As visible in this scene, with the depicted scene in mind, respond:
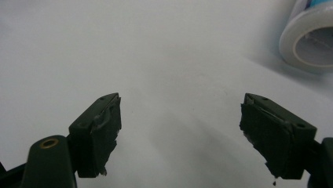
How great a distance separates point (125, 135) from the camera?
0.442 ft

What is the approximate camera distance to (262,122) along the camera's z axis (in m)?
0.080

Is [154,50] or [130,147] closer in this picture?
[130,147]

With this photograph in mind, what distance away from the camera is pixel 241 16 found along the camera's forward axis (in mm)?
196

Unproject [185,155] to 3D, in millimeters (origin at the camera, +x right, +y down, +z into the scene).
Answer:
(14, 46, 127)

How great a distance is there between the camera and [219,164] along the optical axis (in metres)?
0.123

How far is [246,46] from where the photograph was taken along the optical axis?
173 mm

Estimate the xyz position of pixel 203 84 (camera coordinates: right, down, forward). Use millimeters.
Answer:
(34, -9, 153)

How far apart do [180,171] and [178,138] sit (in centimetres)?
2.3

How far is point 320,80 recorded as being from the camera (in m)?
0.152

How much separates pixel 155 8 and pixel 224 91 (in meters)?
0.133

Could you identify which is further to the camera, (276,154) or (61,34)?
(61,34)

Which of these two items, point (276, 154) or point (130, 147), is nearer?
point (276, 154)

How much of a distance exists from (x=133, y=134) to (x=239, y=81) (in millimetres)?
103

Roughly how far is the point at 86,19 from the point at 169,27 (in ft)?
0.324

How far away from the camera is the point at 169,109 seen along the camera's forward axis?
14.4 centimetres

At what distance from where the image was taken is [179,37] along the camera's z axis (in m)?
0.181
